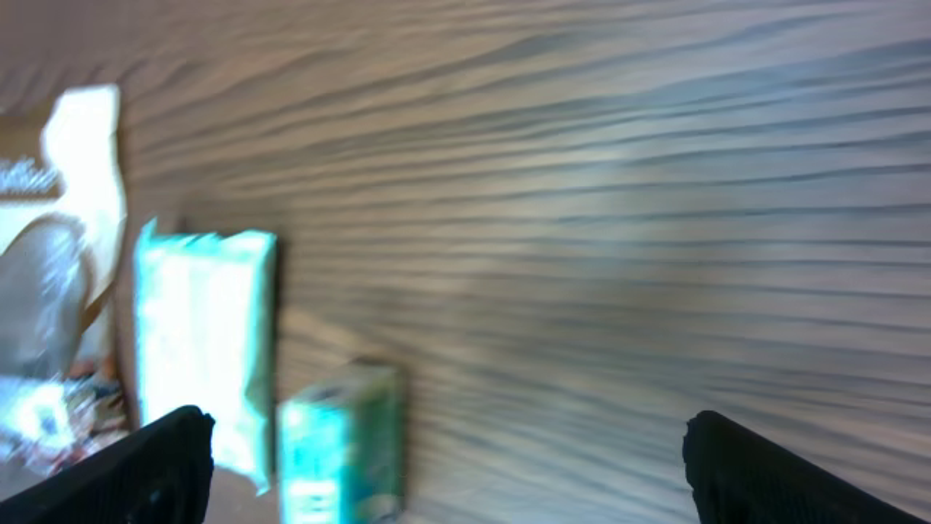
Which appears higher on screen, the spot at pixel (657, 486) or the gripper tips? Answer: the gripper tips
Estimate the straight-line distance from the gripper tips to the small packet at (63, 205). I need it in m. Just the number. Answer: 0.299
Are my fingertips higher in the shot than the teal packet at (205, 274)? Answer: no
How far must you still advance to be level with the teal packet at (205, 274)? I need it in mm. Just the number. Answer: 117
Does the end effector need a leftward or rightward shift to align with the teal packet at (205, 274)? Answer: left
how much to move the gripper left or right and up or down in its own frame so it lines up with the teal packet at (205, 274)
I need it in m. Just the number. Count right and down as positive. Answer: (-0.116, 0.023)
